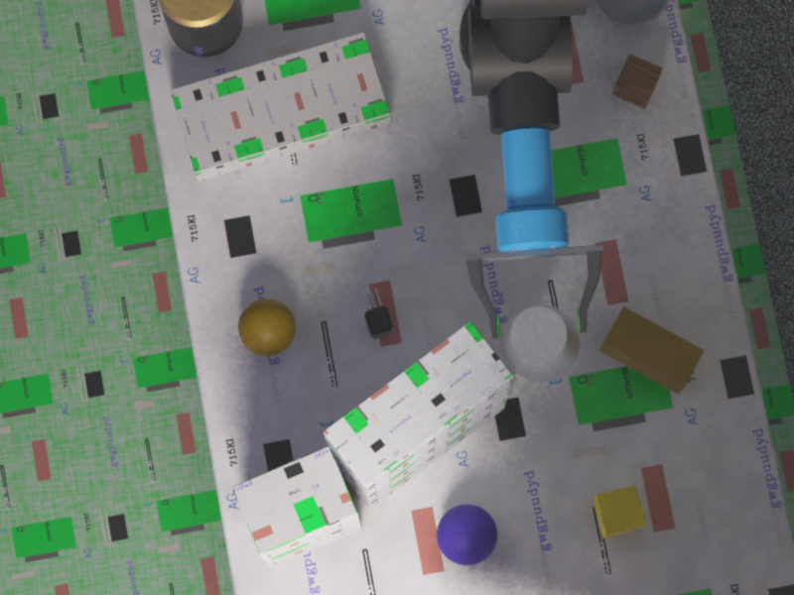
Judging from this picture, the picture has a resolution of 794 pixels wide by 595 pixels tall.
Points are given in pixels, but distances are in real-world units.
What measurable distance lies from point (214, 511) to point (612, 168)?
32.99 inches

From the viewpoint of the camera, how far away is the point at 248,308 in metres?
2.273

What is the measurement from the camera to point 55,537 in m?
2.945

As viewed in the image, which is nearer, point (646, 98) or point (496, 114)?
point (496, 114)

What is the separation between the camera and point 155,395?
2976 mm

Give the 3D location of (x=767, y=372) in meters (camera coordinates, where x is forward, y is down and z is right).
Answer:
(2.977, 0.092, 0.453)

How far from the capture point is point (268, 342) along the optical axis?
2.263m

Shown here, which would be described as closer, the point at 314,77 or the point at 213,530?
the point at 314,77

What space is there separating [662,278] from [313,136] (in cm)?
35.9

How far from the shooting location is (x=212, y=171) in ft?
7.600

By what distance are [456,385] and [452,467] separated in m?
0.218

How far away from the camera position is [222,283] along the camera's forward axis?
232.2 centimetres

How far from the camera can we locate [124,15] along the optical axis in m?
3.062

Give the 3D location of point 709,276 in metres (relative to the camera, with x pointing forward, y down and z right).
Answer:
(2.320, -0.020, 0.297)

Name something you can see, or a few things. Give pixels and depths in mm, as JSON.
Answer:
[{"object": "block", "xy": [651, 350], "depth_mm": 2257}]

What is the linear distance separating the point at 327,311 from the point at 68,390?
29.43 inches

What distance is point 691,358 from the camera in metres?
2.255

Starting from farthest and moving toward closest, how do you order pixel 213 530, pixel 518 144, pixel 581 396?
pixel 213 530
pixel 581 396
pixel 518 144
